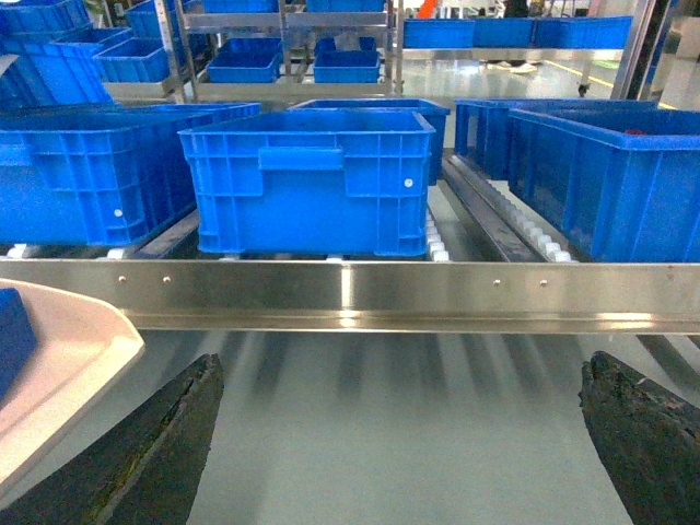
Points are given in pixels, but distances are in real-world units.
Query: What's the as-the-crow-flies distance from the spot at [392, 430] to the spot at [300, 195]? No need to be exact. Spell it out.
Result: Forty-five centimetres
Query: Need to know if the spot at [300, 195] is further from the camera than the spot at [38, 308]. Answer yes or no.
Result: Yes
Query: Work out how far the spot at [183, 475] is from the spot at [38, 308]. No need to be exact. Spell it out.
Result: Twenty-seven centimetres
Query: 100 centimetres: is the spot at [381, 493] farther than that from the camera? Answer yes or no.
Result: No
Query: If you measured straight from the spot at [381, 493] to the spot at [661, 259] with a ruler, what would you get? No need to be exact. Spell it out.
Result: Fifty-one centimetres
